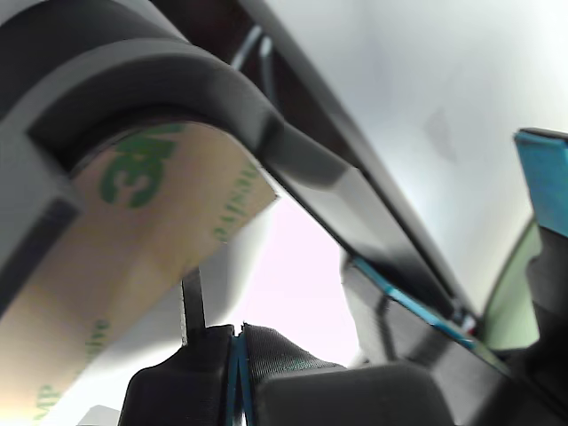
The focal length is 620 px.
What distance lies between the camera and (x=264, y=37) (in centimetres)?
23.0

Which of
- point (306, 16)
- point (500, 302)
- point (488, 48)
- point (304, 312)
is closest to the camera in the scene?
point (304, 312)

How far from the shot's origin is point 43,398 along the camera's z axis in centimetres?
11.3

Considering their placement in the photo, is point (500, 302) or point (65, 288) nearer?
point (65, 288)

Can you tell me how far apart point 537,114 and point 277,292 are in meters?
0.335

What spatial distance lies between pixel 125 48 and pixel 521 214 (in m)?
0.445

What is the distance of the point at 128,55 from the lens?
0.318 ft

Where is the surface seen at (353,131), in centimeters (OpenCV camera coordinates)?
(2.9, -4.6, 29.4)

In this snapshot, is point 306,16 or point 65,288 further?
point 306,16

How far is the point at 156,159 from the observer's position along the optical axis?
0.333ft

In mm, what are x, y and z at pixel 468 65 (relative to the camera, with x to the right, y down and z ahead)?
(99, -91, 323)

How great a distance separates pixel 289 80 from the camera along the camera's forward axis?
250 mm

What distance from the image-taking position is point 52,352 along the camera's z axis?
0.354ft

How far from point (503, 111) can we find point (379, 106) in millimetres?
126

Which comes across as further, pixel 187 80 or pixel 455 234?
pixel 455 234

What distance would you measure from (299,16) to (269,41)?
17mm

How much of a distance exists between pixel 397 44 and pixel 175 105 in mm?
197

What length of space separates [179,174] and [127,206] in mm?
11

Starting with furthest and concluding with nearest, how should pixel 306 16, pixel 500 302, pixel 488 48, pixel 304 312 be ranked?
1. pixel 500 302
2. pixel 488 48
3. pixel 306 16
4. pixel 304 312

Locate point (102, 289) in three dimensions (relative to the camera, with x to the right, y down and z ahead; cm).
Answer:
(-3.6, 1.2, 10.9)

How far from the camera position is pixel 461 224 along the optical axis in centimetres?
41.9

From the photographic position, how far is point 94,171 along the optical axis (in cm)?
9.4

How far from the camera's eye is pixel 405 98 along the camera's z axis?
0.998ft
